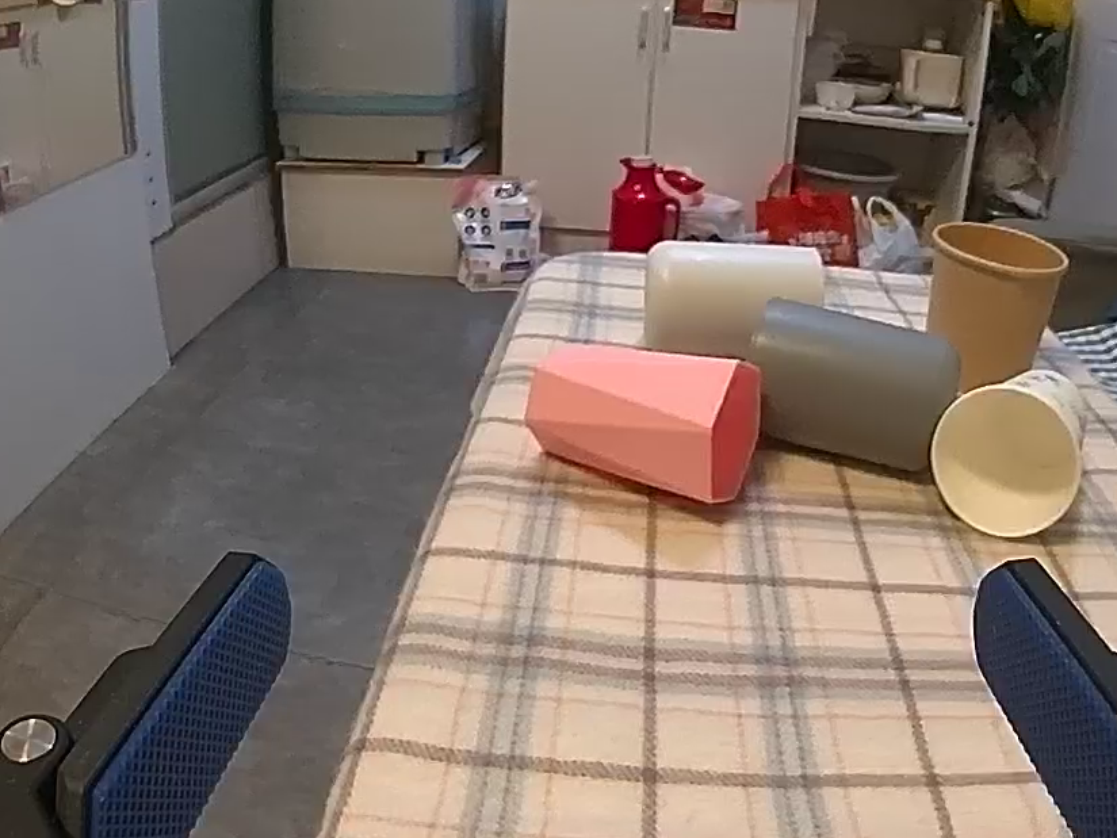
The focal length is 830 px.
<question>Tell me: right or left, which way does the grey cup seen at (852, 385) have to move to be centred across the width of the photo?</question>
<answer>left</answer>
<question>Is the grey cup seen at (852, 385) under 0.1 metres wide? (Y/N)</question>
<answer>Y</answer>
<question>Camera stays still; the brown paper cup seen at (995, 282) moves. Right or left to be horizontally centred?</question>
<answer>left</answer>
